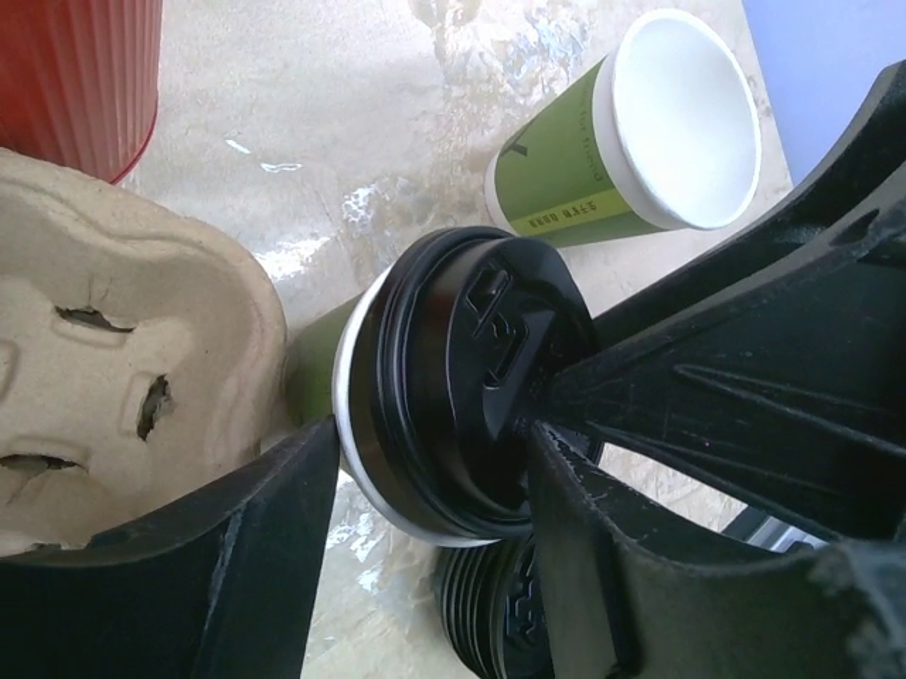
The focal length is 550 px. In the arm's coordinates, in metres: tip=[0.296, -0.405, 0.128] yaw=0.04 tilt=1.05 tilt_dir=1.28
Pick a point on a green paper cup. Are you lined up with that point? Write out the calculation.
Green paper cup: pixel (649, 144)
Spot straight below the gripper: (431, 434)
Offset right in the image: about 0.090 m
Offset up in the image: about 0.105 m
Image right, in the arm's axes = (cos(yaw), sin(yaw)) = (cos(0.04), sin(0.04)) = (0.999, 0.040)
Image up, in the arm's axes = (-sin(yaw), cos(yaw)) = (-0.040, 0.999)
Move = offset right * image right + offset up * image up = 0.090 * (0.999, 0.040) + 0.105 * (-0.040, 0.999) = (0.086, 0.108) m
Target = tip + move = (0.296, -0.405) + (0.086, 0.108) = (0.382, -0.297) m
Length of the move = sqrt(0.086^2 + 0.108^2) = 0.138 m
Lined up (within 0.02 m)? 0.138 >= 0.02, so no
